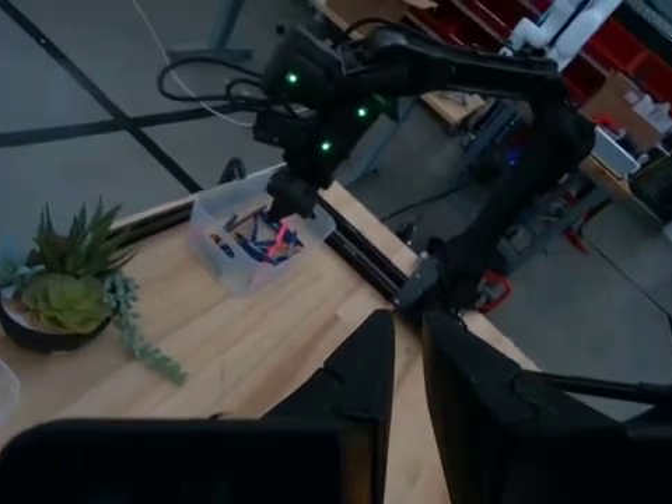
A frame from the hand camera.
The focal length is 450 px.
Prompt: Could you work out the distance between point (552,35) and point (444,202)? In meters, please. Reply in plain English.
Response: From point (552,35) to point (444,202) it is 1.45 m.

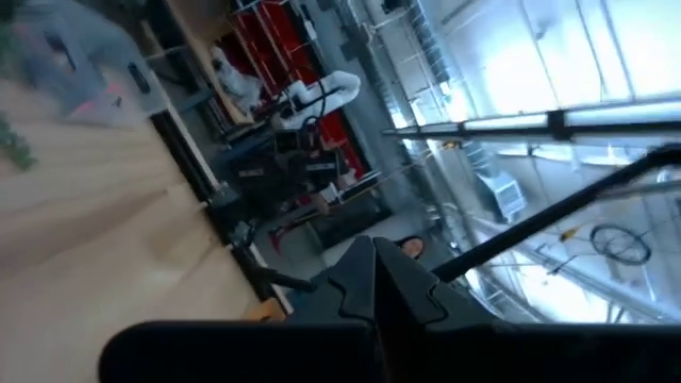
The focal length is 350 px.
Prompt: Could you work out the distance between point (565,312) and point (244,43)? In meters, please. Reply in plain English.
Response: From point (565,312) to point (244,43) it is 4.60 m.

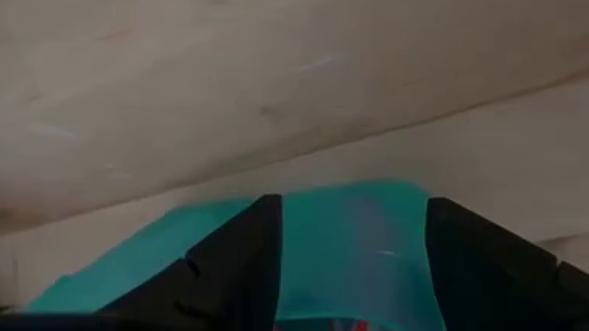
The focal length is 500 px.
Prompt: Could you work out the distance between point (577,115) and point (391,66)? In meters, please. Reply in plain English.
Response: From point (577,115) to point (391,66) it is 0.06 m.

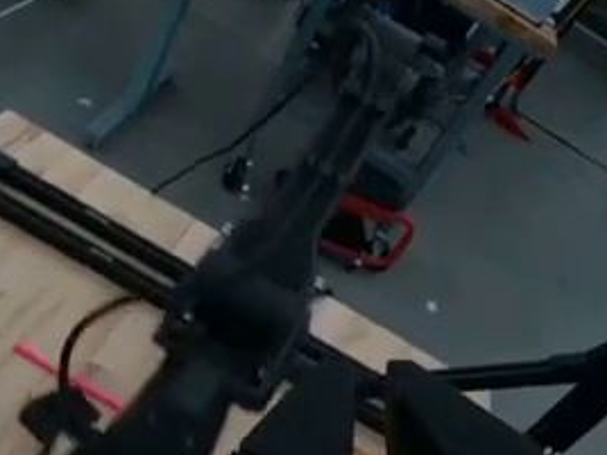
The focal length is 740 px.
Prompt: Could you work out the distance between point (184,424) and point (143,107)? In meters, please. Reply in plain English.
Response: From point (184,424) to point (143,107) it is 2.59 m.

